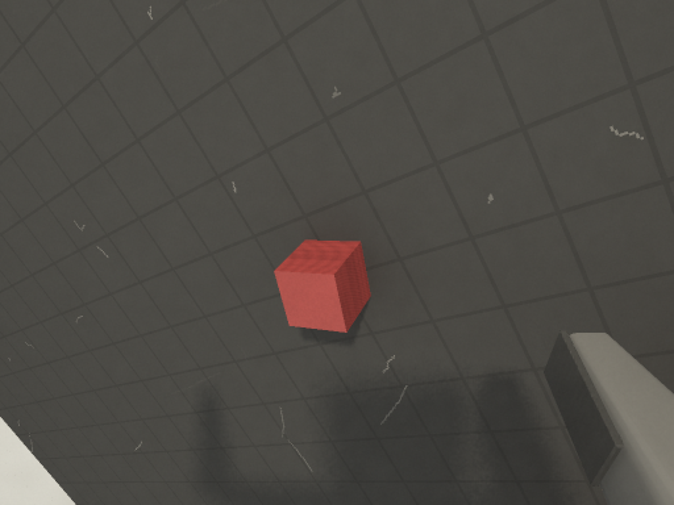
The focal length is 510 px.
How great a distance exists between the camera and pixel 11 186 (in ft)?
0.737

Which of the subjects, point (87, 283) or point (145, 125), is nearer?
point (145, 125)

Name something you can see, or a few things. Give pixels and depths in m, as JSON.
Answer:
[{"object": "block", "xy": [324, 284], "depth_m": 0.148}]

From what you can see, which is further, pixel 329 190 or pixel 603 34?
pixel 329 190

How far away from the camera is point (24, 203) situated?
0.744 feet

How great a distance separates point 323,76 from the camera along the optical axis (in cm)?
13.9

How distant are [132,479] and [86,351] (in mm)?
107

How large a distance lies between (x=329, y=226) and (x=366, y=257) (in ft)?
0.050

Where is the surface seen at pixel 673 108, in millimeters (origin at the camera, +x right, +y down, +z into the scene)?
(72, -31, 110)

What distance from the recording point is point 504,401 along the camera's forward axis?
0.168m

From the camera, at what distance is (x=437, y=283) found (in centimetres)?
15.6

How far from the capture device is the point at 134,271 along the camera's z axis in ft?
0.713

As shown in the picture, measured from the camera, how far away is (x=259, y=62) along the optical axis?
0.145 metres

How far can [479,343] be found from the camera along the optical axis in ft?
0.527

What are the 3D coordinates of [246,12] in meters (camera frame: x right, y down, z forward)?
(-0.025, -0.066, 0.140)

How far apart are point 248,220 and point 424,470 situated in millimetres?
120

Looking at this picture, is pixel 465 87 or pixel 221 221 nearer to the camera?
pixel 465 87

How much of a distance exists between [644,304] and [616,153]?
42 mm
